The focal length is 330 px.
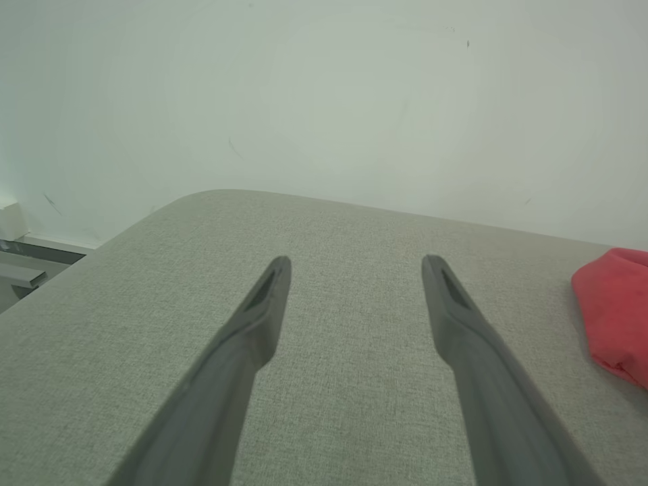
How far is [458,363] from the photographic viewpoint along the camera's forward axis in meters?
0.08

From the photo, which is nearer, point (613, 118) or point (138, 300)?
point (138, 300)

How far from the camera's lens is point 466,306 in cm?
8.6

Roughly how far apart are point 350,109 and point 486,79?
23.8 centimetres

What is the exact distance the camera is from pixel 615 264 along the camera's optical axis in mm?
254

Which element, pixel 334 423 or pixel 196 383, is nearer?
pixel 196 383

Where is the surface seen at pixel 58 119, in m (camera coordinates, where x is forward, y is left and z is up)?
(0.707, 0.548, 0.256)

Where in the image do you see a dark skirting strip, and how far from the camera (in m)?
[29, 248], 0.832 m

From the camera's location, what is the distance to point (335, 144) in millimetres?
630

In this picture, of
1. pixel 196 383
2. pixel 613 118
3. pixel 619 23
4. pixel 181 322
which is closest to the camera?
pixel 196 383

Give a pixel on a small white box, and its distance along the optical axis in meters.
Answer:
(0, 217), 0.790 meters

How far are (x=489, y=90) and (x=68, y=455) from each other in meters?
0.68

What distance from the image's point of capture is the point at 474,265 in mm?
350

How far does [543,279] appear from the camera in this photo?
33.2 cm

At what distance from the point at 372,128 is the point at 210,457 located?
2.012ft

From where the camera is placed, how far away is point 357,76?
57.5 centimetres

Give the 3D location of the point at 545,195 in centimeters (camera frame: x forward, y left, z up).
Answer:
(59.4, -42.9, 9.3)

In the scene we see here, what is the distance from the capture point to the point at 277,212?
1.464 ft

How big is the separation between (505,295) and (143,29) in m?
0.73
